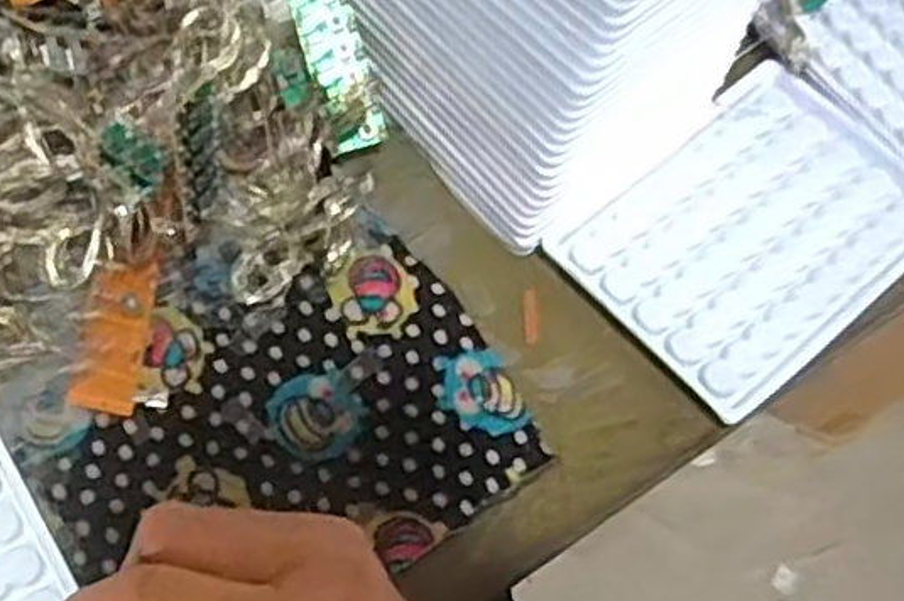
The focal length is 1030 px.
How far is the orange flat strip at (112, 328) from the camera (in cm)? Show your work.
Endpoints: (138, 260), (99, 416)
Actual size ≈ 5.5 cm
Apparent size = √((138 − 99)² + (416 − 260)²) = 161 px
Depth = focal length × actual size / apparent size = 1030 × 5.5 / 161 = 35.2 cm
